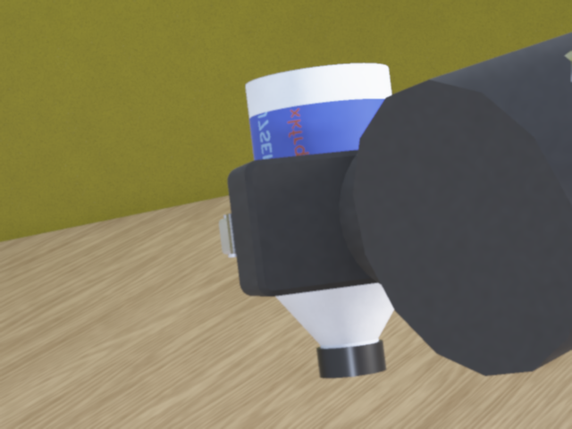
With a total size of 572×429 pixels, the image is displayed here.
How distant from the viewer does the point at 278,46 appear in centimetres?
305.8

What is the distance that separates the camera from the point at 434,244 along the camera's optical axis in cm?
33.7

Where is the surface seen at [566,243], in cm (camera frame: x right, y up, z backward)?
(6.6, -0.7, -30.0)

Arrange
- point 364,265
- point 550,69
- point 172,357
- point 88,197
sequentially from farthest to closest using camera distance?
point 88,197
point 172,357
point 364,265
point 550,69

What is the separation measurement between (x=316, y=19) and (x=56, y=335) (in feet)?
3.447

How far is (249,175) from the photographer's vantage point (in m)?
0.449

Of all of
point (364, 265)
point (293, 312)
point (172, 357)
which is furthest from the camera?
point (172, 357)

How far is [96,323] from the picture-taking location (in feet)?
8.319

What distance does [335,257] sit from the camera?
454 millimetres

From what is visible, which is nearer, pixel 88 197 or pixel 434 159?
pixel 434 159

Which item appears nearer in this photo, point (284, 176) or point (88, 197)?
point (284, 176)

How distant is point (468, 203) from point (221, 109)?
2.757 m

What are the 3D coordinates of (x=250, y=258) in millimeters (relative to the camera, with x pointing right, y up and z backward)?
(-13, -16, -455)

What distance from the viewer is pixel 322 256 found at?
453 mm

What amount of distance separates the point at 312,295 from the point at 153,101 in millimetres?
2491

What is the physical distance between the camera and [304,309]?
54.9 cm

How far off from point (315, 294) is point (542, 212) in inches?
9.63

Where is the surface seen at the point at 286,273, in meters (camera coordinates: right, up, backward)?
(0.000, -0.021, -0.450)

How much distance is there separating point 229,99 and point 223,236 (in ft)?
8.392

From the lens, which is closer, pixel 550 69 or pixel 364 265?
pixel 550 69

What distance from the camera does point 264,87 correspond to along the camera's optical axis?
21.57 inches

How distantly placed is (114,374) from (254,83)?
184.0 cm

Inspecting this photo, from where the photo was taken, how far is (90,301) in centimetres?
263.4
